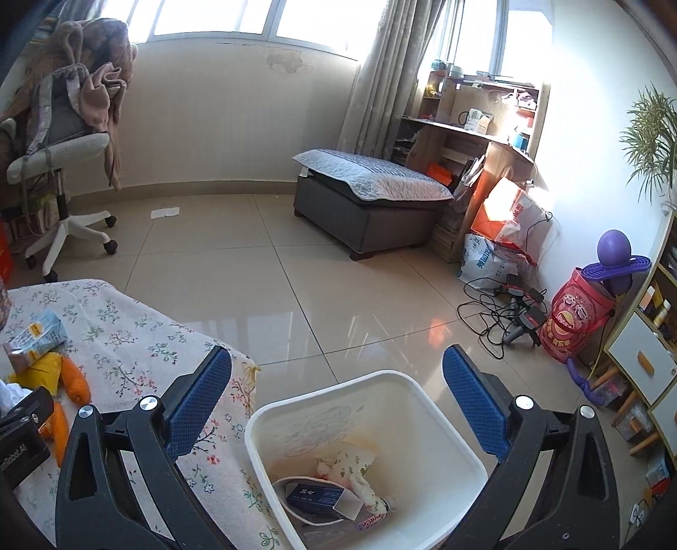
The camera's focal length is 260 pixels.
Estimate depth: the point at (488, 97). Report lengths in millimetres.
1227mm.
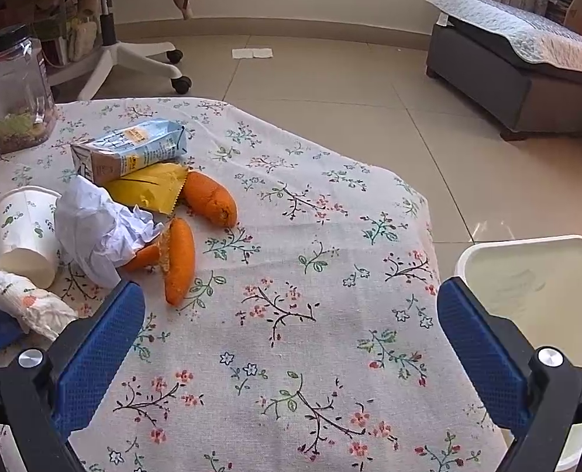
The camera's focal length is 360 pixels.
Estimate depth: the point at (454, 364). Report lengths in millimetres.
214mm.
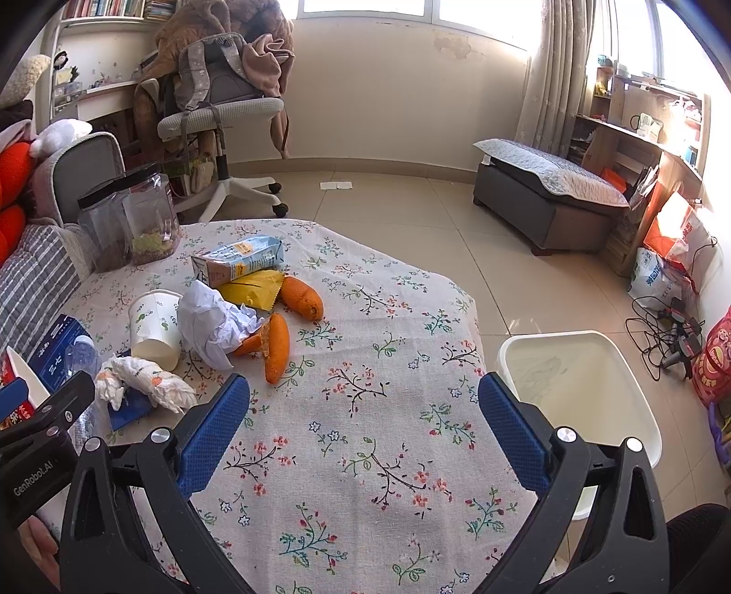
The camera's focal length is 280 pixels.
Estimate depth: the point at (475, 490). Report lengths in millimetres.
162mm.
